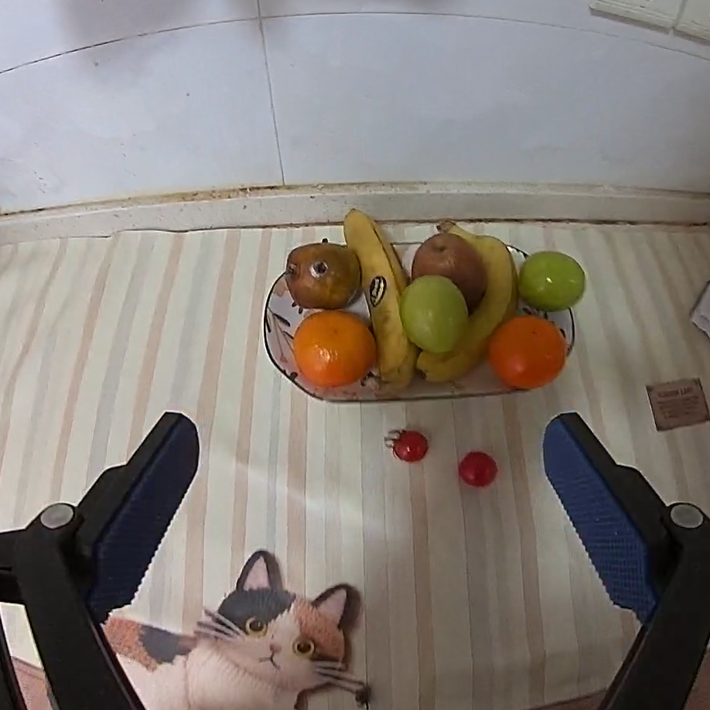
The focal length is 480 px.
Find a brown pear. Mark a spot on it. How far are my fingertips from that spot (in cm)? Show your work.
Where the fingertips would meet: pixel (368, 408), depth ≈ 13.1 cm
Brown pear: pixel (324, 273), depth ≈ 38.5 cm
Forward = object depth - fingertip depth = 38.5 - 13.1 = 25.4 cm
Right of the fingertips ≈ -3.6 cm
Down from the fingertips ≈ -4.4 cm
Total distance = sqrt(forward^2 + right^2 + down^2) = sqrt(25.4^2 + (-3.6)^2 + (-4.4)^2) = 26.0 cm
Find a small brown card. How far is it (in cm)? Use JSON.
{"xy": [680, 402], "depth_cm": 38.6}
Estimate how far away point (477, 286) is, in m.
0.400
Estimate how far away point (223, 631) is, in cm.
27.7
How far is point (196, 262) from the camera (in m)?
0.475
